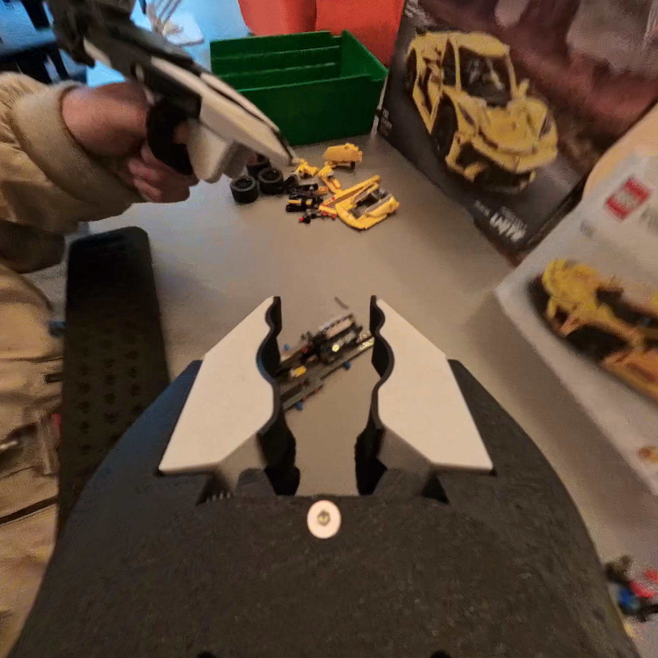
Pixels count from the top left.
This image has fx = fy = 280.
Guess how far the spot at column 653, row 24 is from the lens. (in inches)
9.6 in.

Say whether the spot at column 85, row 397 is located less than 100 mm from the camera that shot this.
No.

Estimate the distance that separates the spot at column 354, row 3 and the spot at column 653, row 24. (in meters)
0.566 m.

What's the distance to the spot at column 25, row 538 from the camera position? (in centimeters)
25.2 cm.

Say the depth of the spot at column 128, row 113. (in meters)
0.200 m.

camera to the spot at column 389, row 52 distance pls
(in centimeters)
66.5 cm.

